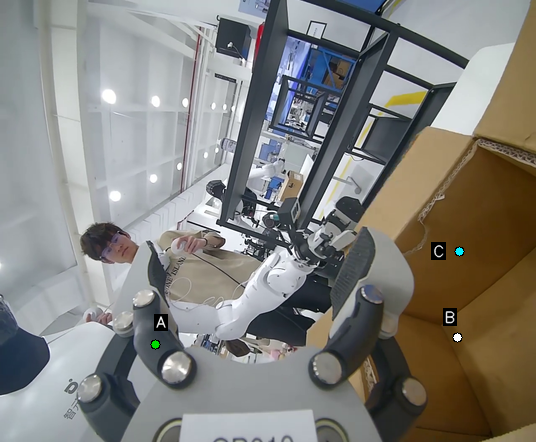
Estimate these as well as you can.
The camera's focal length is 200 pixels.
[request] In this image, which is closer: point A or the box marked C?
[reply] point A
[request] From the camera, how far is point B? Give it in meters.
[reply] 0.259
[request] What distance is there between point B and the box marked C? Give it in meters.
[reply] 0.131
